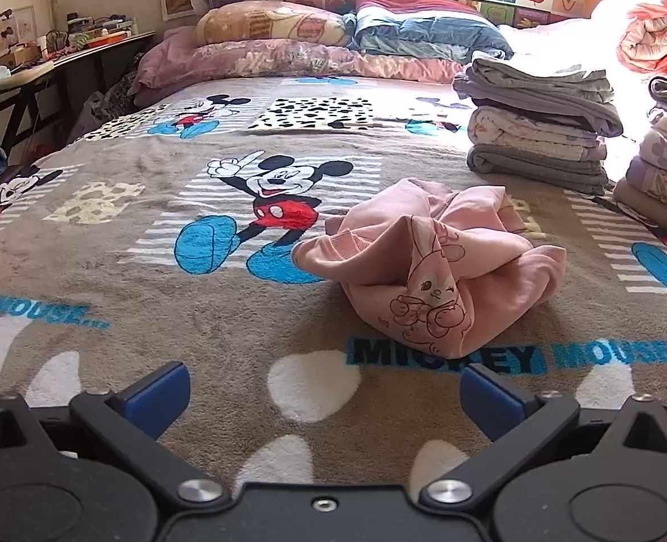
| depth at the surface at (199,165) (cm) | 70 |
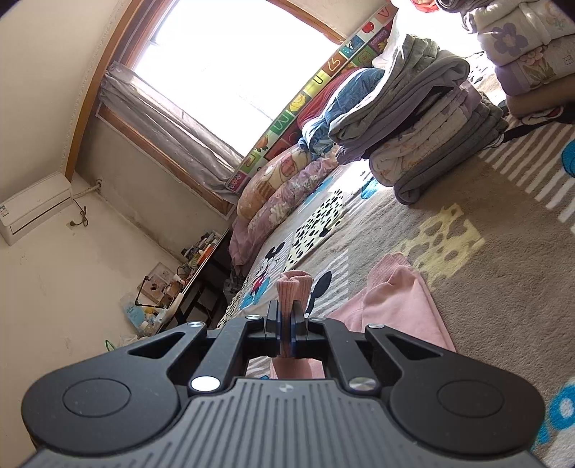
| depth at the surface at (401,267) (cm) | 32 |
